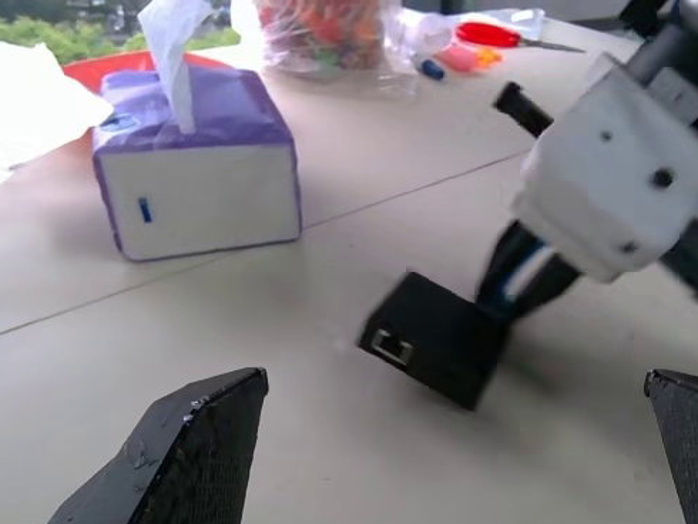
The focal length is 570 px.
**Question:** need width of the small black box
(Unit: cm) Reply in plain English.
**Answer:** To fit around the small black box, the fingers should spread 5.2 cm.

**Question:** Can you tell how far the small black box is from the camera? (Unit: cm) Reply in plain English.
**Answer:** The small black box sits 22.6 cm from the camera.

